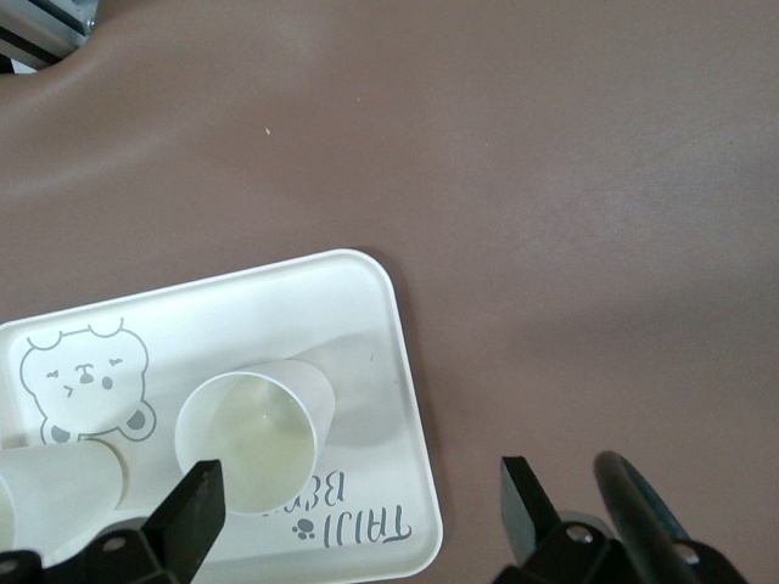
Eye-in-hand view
### For the cup to come early in a sideways sweep across the picture, which side should the sweep start on, left or right?
Left

### Answer false or true: in the wrist camera view, the gripper is to the right of the cup.
True

